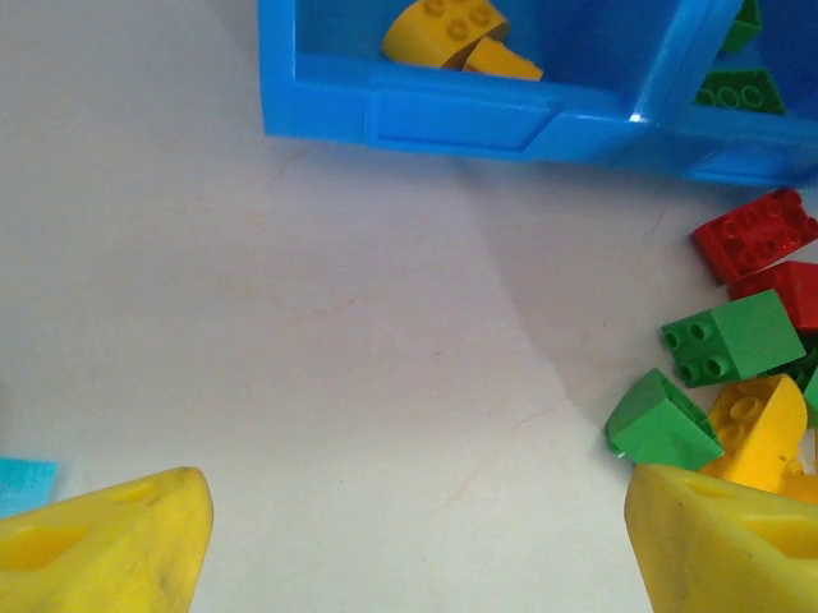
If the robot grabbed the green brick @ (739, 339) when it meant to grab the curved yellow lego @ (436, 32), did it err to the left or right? right
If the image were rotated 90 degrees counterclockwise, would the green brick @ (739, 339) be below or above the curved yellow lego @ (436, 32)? above
